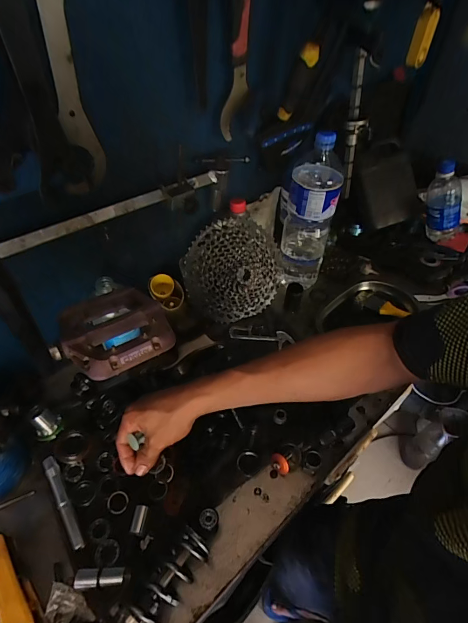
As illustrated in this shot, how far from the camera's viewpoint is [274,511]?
473mm

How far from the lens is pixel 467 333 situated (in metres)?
0.292

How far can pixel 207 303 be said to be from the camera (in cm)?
66.1

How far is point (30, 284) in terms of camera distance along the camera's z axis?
493mm

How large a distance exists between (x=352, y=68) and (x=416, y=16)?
236 mm

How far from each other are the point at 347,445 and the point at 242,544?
0.204 meters

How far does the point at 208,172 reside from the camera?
58.1cm

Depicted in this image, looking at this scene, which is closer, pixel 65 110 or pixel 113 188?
pixel 65 110

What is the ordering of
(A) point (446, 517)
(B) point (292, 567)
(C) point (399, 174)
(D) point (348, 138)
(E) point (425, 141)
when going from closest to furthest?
1. (A) point (446, 517)
2. (B) point (292, 567)
3. (D) point (348, 138)
4. (C) point (399, 174)
5. (E) point (425, 141)

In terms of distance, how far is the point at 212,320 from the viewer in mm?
687

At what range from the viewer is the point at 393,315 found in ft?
2.266

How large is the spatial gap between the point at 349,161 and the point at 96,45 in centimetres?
53.1

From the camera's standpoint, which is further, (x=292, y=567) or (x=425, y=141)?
(x=425, y=141)

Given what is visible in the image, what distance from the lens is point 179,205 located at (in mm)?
531

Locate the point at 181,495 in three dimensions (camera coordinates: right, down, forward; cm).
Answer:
(-7.2, 25.2, 48.2)

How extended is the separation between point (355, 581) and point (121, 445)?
34.0cm

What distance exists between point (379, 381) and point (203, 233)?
387 mm

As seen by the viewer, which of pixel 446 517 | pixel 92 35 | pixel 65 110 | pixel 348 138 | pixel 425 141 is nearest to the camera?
pixel 446 517

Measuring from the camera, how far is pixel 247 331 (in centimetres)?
67.5

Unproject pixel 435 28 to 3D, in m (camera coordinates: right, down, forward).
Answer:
(0.439, -0.619, 0.771)

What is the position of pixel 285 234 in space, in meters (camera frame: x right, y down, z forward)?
(0.112, -0.168, 0.769)

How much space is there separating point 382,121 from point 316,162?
41.6 centimetres

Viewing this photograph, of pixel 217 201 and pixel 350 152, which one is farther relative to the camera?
pixel 350 152
